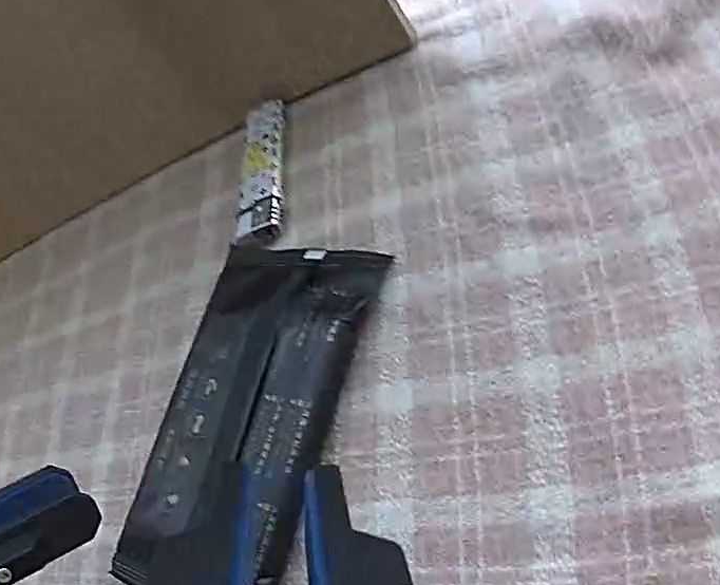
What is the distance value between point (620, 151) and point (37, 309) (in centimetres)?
33.0

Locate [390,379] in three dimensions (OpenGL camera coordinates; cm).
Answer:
(1.0, -2.9, -21.6)

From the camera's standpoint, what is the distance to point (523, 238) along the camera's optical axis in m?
0.214

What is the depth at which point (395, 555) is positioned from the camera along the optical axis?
0.308ft

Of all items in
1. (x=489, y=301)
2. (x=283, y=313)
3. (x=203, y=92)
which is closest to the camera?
(x=489, y=301)

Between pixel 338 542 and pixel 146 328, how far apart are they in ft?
0.733

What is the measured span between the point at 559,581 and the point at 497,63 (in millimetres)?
199

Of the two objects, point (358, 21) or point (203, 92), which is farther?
point (203, 92)

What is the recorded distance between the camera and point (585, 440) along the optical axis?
0.568 ft

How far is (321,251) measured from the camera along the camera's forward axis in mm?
253

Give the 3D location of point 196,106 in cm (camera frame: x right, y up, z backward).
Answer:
(-8.3, 9.8, -32.1)

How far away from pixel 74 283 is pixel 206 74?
0.473 ft

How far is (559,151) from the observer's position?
0.728ft

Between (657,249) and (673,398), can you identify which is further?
(657,249)

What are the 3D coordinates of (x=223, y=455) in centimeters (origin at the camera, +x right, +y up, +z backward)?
(-4.7, -5.7, -21.9)

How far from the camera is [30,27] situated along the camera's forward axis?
28.3 cm

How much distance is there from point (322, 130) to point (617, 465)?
0.198 m

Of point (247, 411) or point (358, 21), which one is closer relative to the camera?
point (247, 411)

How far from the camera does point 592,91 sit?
0.739 feet

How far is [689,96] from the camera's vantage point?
7.95 inches

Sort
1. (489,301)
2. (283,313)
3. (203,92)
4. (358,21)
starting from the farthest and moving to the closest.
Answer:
(203,92)
(358,21)
(283,313)
(489,301)

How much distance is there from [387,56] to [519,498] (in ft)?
0.689

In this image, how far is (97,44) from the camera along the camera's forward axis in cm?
29.2
